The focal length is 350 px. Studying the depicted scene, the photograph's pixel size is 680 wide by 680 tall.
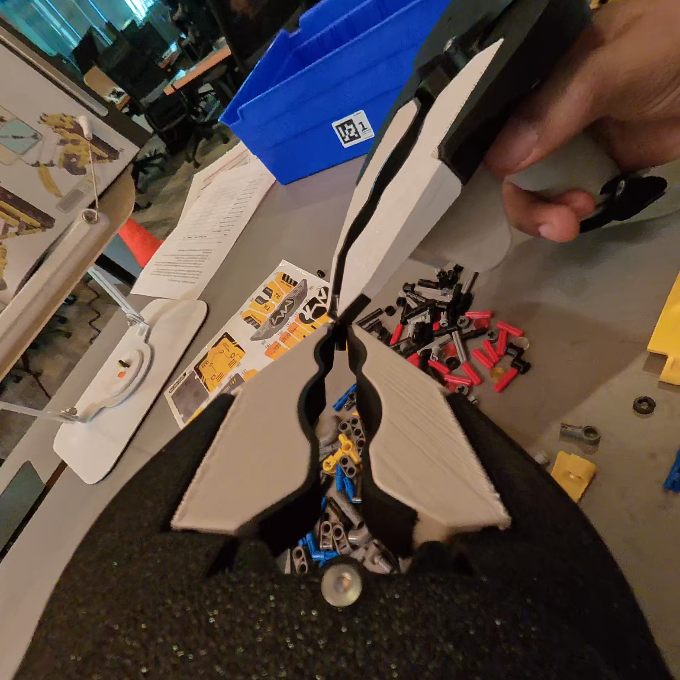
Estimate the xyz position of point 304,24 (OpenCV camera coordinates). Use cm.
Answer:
(-4.7, -42.2, 50.1)

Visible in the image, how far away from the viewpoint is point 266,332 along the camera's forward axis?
0.333 m

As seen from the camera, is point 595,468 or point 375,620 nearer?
point 375,620

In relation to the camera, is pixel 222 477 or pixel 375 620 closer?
pixel 375 620

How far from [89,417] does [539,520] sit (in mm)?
479

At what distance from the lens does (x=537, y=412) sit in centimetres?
17.7

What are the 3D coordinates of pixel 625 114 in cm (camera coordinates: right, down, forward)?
(10.7, -8.4, 13.6)

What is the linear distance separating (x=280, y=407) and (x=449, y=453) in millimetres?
43

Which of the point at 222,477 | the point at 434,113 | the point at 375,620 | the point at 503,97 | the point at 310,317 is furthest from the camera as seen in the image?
the point at 310,317

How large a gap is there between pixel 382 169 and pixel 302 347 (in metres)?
0.089

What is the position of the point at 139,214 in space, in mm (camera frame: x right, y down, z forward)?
(-2168, -1334, 3892)

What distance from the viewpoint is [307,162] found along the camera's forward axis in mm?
448

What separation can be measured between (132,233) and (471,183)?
3.036 m

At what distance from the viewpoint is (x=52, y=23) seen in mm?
4764

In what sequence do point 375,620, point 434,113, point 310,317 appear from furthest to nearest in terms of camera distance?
point 310,317
point 434,113
point 375,620

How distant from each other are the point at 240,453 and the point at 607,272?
22.2 centimetres

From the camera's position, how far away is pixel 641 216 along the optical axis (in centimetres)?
20.7

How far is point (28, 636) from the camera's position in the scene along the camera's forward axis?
27.4 cm

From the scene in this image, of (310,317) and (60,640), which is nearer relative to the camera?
(60,640)

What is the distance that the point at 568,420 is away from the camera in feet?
0.551

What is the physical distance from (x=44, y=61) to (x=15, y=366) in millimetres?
3829

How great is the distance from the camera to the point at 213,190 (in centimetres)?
62.5

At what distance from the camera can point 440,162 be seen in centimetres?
11.5
